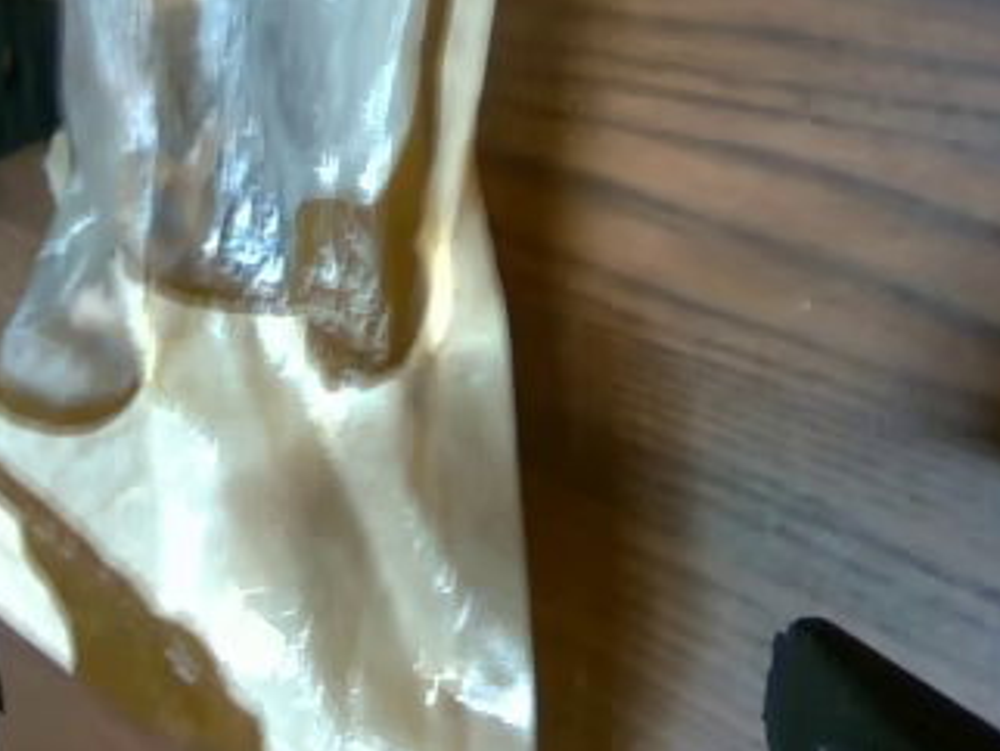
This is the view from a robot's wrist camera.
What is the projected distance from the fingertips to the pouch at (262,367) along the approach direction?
44mm
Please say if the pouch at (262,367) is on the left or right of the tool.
left
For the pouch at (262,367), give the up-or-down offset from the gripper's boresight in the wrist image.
up: 8mm
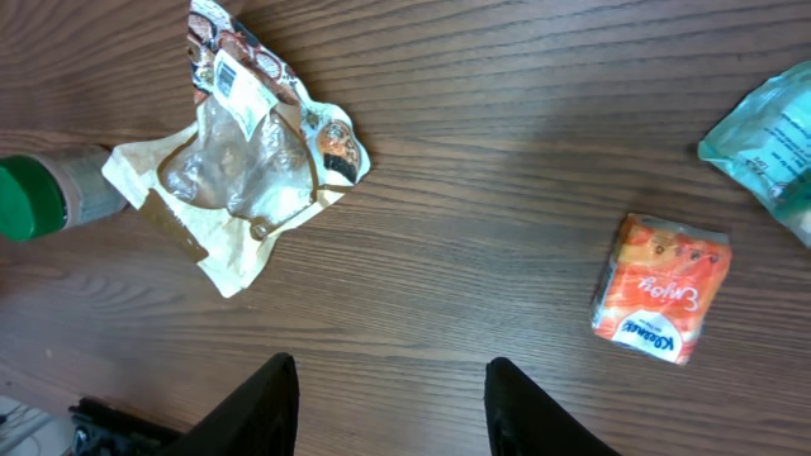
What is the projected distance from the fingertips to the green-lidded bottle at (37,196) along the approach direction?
220mm
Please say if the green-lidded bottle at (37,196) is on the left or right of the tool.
left
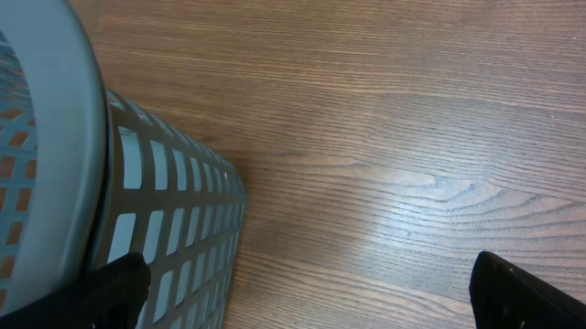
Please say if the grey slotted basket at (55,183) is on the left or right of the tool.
left
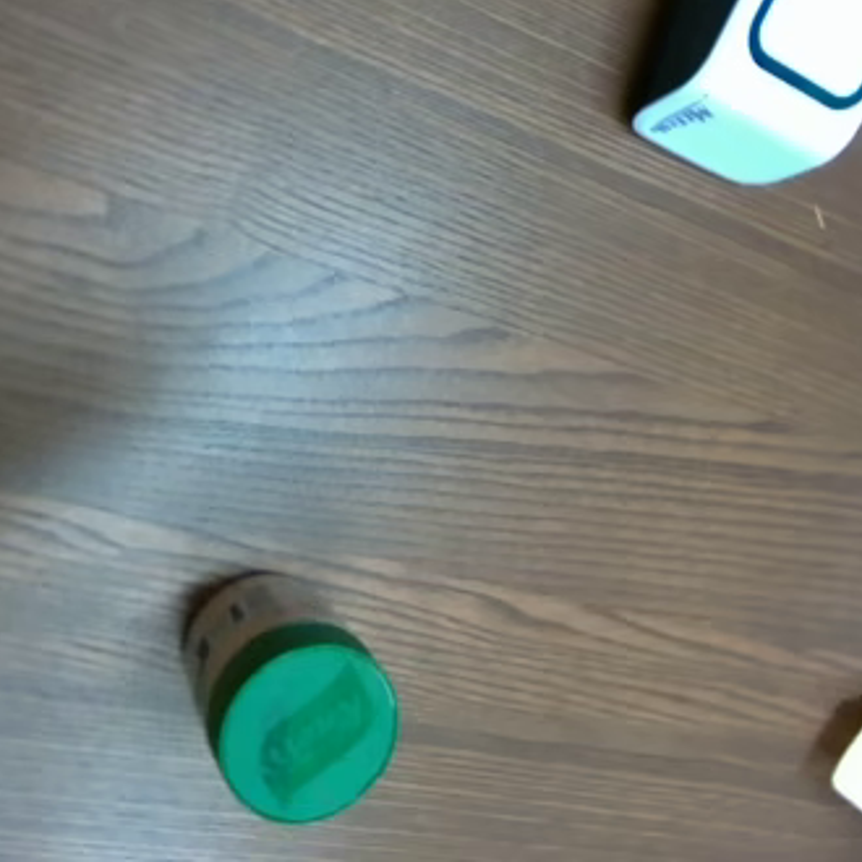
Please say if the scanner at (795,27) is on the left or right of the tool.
right
